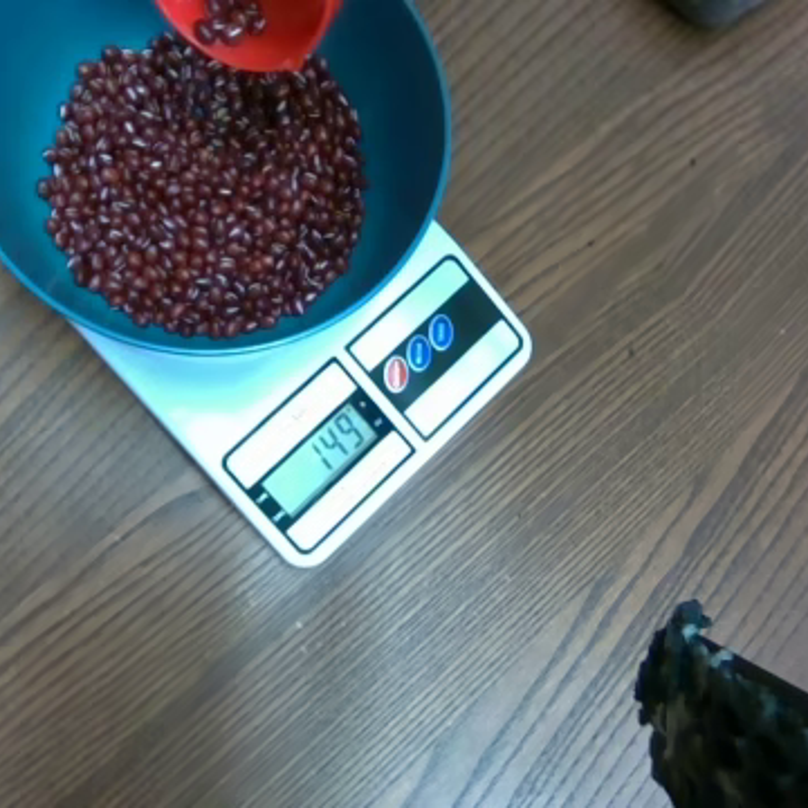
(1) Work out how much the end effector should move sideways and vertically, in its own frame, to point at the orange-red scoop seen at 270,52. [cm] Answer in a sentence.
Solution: The sideways and vertical offset from the gripper's axis to the orange-red scoop seen at 270,52 is 1.3 centimetres to the left and 7.1 centimetres up.
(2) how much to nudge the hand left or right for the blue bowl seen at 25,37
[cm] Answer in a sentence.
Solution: Centering the tool tip on the blue bowl seen at 25,37 calls for a sideways translation of 10.3 centimetres to the left.
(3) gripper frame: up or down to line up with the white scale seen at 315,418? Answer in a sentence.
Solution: To aim directly at the white scale seen at 315,418, the end effector must shift, in its own frame, down.
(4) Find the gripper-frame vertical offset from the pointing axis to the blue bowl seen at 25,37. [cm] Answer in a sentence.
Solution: The up/down offset of the blue bowl seen at 25,37 from the tool axis, in the gripper frame, is 7.7 centimetres up.
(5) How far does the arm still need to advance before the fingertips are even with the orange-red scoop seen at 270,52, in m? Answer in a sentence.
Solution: Along the gripper's pointing direction, the orange-red scoop seen at 270,52 lies ahead of the fingertips by 0.192 metres.
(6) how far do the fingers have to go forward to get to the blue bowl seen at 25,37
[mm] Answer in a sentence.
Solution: The approach-axis offset between the TCP and the blue bowl seen at 25,37 is 222 millimetres.
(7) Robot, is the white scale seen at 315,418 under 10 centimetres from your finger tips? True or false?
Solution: false
